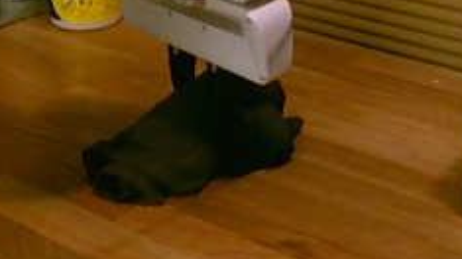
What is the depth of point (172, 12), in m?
0.727
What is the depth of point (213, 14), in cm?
69.2
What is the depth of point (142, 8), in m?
0.756
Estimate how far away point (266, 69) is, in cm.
66.9
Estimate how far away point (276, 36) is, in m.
0.661
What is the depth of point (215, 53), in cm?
70.9
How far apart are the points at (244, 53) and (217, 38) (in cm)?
3.4
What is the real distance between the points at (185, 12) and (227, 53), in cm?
5.9
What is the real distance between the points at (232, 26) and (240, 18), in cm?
1.7
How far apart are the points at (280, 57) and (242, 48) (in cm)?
3.5
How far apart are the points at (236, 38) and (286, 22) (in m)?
0.046
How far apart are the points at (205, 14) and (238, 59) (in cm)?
5.3
